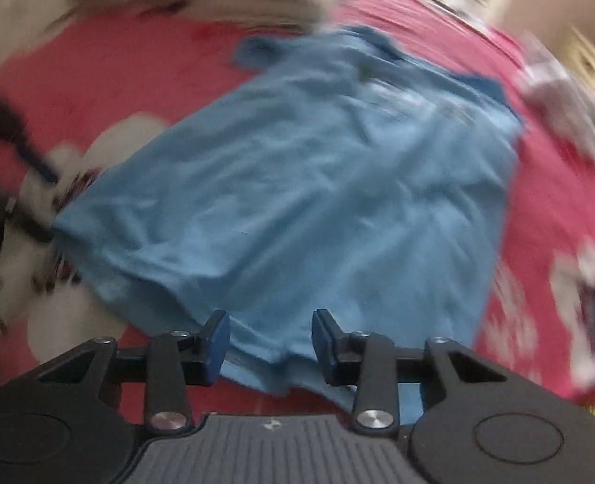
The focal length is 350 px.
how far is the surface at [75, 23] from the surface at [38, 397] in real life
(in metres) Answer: 0.642 m
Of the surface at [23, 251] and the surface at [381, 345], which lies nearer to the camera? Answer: the surface at [381, 345]
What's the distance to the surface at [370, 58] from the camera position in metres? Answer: 0.431 m
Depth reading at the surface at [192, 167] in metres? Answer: 0.303 m
